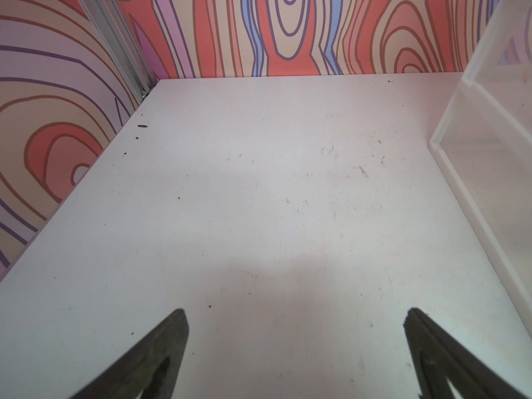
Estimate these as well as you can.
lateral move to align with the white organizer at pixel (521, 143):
5.9in to the right.
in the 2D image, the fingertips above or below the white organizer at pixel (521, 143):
Below.
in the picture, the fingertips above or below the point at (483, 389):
Above.
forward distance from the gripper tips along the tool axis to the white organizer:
3.3in.
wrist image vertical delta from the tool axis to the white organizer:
2.0in up.
